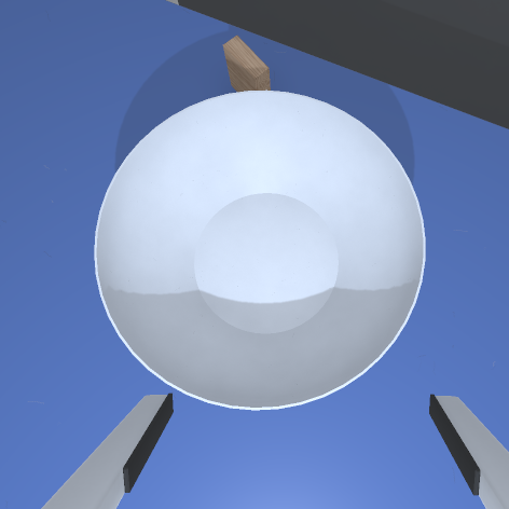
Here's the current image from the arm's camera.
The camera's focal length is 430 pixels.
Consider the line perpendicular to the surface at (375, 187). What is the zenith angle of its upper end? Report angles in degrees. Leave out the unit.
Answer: 60
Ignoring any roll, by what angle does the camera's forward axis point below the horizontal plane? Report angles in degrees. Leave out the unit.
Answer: 76
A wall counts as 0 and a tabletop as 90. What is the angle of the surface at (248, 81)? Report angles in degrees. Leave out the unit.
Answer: 1
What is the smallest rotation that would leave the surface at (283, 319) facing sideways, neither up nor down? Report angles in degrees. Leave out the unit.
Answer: 90
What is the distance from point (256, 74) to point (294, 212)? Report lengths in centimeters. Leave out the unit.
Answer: 12.1
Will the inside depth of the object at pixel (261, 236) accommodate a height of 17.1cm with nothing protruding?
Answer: No.
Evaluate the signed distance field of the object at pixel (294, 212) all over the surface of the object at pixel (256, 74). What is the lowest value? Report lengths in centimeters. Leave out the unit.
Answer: 3.2
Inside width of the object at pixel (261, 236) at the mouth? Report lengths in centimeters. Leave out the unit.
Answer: 23.0
